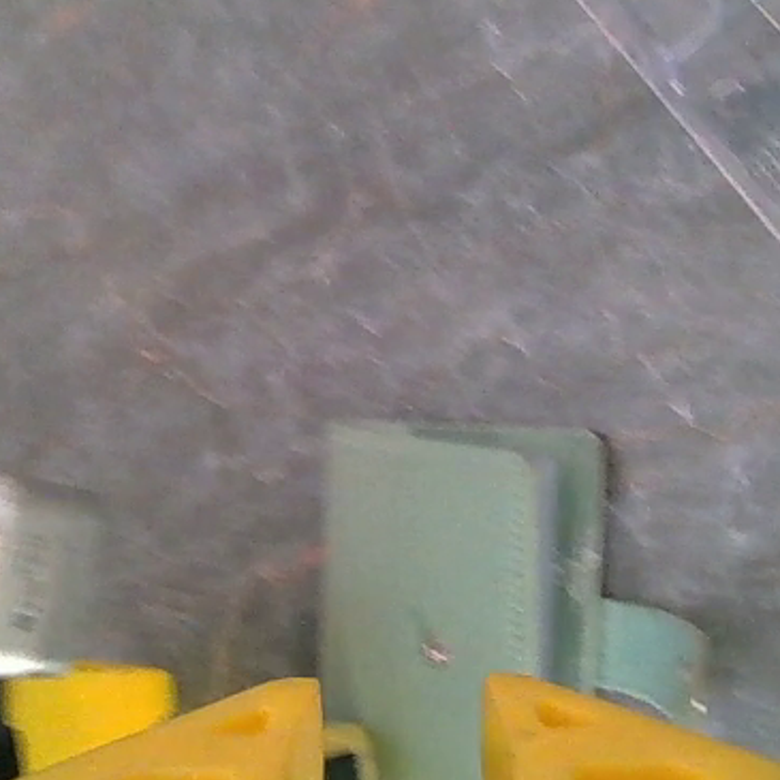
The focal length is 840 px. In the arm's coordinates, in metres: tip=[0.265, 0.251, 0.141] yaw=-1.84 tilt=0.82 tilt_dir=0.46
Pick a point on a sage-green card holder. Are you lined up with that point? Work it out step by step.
Sage-green card holder: pixel (441, 597)
Spot straight below the gripper: (708, 597)
Error right in the image ≈ -0.062 m
Error up in the image ≈ -0.001 m
Image right, in the arm's axes = (cos(yaw), sin(yaw)) = (cos(-1.84), sin(-1.84)) = (-0.266, -0.964)
Image up, in the arm's axes = (-sin(yaw), cos(yaw)) = (0.964, -0.266)
Move = error right * image right + error up * image up = -0.062 * (-0.266, -0.964) + (-0.001) * (0.964, -0.266) = (0.016, 0.060) m
Goal = tip + move = (0.265, 0.251) + (0.016, 0.060) = (0.281, 0.311) m
Distance to move = sqrt(0.016^2 + 0.060^2) = 0.062 m
Lined up (within 0.02 m)? 0.062 >= 0.02, so no
